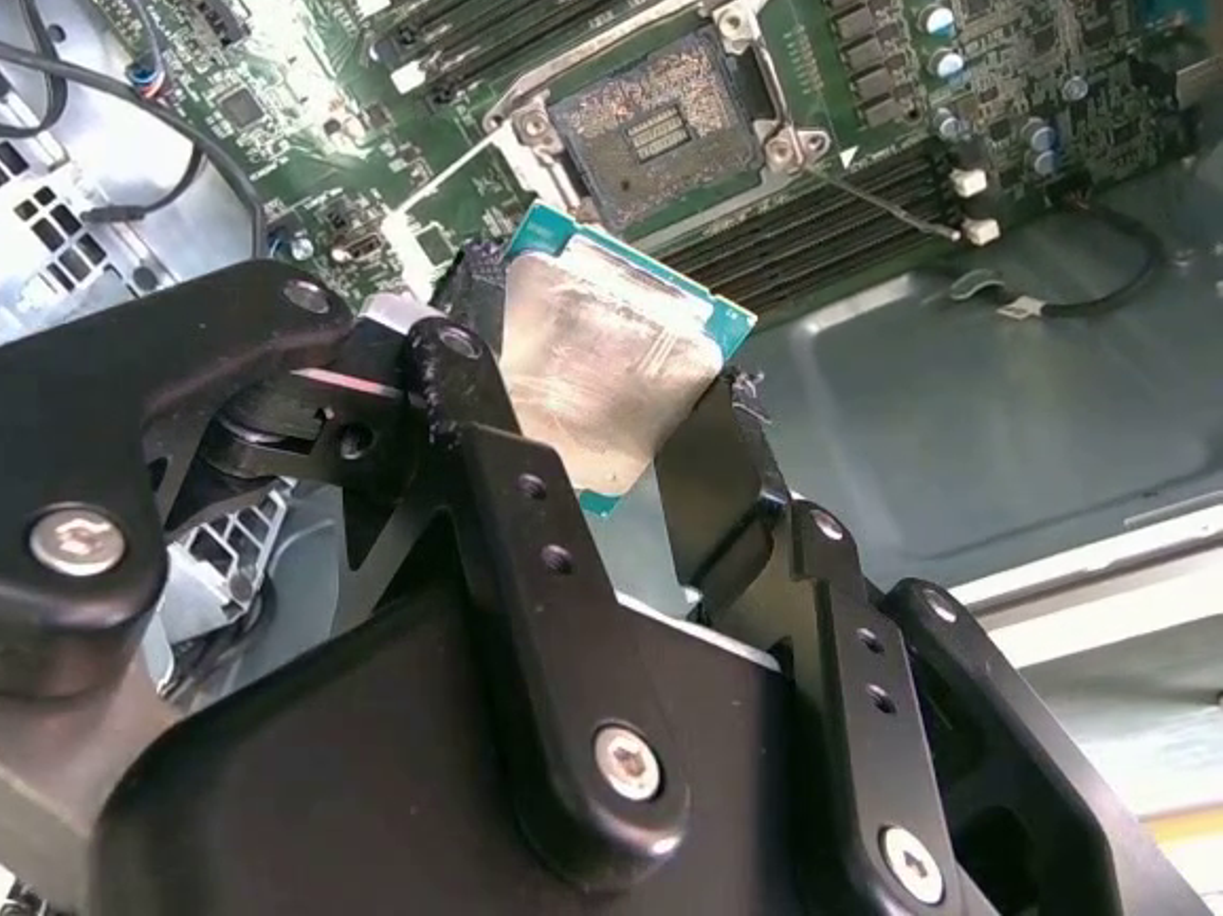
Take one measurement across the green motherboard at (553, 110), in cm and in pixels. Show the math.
Real size ≈ 33.5 cm
Opposite edges: (176, 110), (1173, 110)
Size in pixels = 1173 - 176 = 997 px
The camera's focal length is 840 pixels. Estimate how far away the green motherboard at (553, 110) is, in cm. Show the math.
Depth = focal length · real size / size in pixels = 840 · 33.5 / 997 = 28.2 cm
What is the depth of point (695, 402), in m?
0.152
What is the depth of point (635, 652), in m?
0.073
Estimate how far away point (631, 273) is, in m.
0.141
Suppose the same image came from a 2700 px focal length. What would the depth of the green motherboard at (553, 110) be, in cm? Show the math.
Depth = focal length · real size / size in pixels = 2700 · 33.5 / 997 = 90.7 cm
